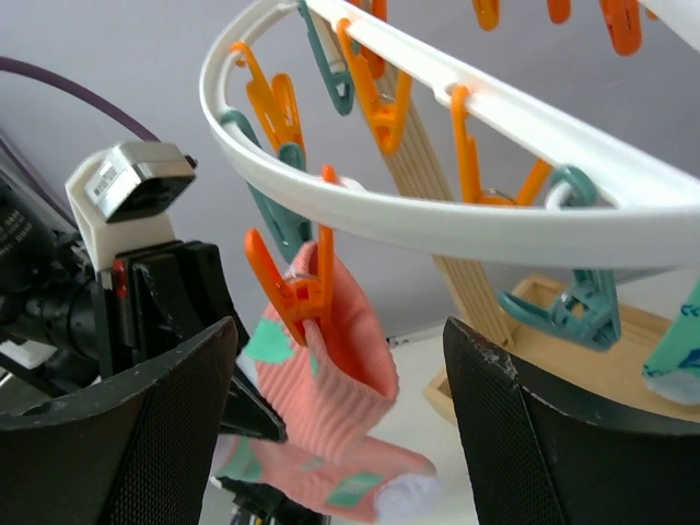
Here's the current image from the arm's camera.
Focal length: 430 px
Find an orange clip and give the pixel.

<290, 290>

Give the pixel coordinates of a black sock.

not found

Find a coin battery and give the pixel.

not visible

